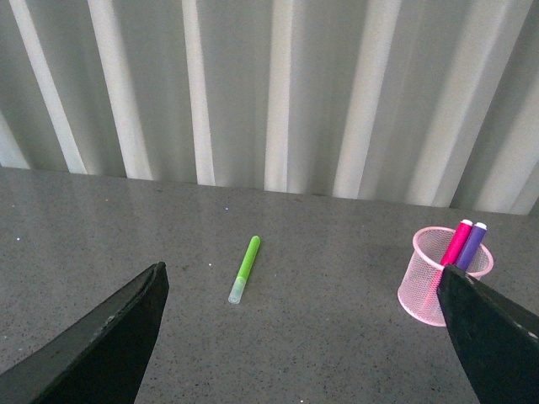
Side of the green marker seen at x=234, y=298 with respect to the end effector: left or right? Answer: Left
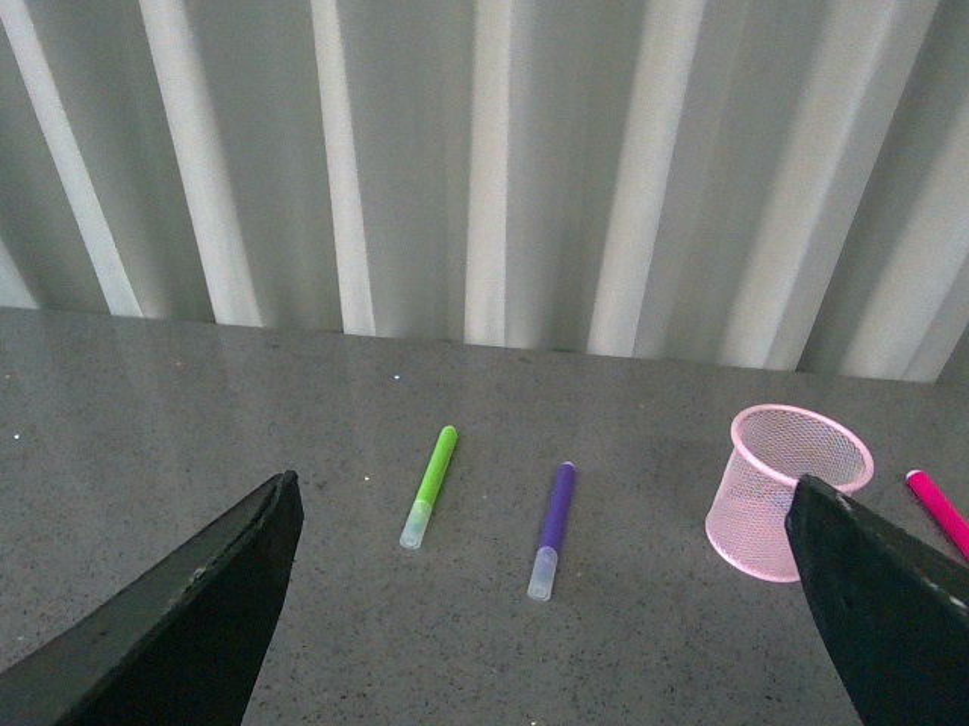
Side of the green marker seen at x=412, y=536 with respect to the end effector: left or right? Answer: Left
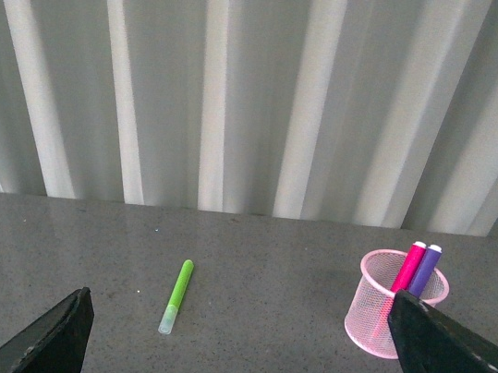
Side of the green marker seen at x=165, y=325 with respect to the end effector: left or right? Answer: Left
